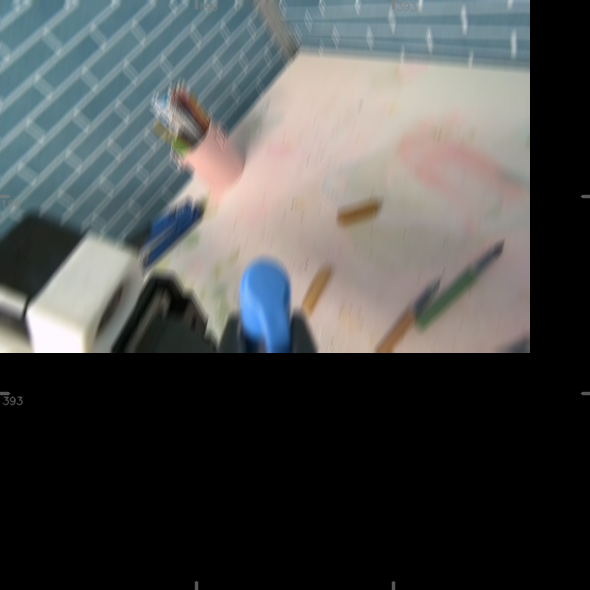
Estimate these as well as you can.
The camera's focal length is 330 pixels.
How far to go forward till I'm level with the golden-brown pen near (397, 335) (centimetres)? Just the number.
16.6
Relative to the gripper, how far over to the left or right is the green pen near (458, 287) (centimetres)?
right by 20.8
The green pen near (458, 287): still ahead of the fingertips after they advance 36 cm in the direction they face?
no
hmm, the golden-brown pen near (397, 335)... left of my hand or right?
right
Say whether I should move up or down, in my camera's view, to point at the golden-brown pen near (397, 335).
down
